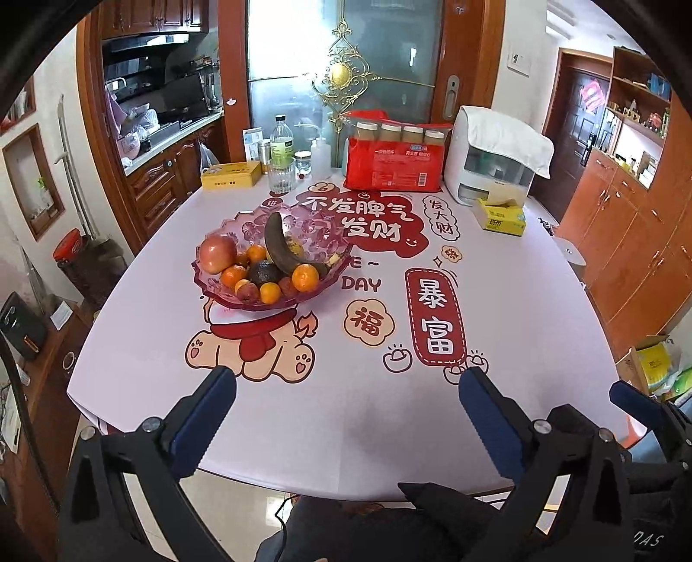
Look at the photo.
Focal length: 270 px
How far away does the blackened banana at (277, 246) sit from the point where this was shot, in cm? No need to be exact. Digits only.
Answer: 40
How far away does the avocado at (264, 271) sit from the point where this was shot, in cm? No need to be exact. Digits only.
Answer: 41
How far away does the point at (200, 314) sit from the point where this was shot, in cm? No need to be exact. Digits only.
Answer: 41
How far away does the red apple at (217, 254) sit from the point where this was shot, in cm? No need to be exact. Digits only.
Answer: 38
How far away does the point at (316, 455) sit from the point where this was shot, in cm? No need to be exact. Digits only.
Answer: 28
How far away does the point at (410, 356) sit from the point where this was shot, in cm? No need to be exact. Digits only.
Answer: 38
